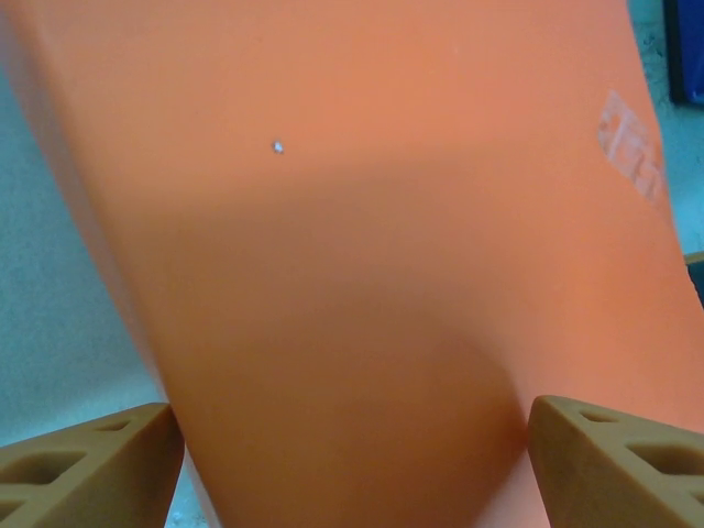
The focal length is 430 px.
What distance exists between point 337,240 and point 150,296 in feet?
0.12

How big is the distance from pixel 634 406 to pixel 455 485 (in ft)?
0.21

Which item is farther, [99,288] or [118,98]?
[99,288]

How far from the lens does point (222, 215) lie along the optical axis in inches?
3.05

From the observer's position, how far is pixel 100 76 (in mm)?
71

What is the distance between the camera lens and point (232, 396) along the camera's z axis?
0.08 m

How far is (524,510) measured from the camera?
99mm

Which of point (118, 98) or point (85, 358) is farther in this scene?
point (85, 358)

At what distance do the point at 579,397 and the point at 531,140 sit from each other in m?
0.07

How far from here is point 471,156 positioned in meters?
0.10

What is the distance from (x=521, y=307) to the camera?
10.5 cm

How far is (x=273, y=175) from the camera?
8.2 centimetres

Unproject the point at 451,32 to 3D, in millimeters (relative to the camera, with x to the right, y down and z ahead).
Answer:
(25, -55, 103)

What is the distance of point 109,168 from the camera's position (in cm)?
7.1

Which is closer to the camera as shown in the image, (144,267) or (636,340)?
(144,267)

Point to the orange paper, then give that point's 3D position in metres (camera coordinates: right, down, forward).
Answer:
(362, 275), at (0.003, 0.003, 0.087)

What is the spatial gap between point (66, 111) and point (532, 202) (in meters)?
0.10

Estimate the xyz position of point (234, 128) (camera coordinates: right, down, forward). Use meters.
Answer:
(-0.021, -0.025, 0.079)
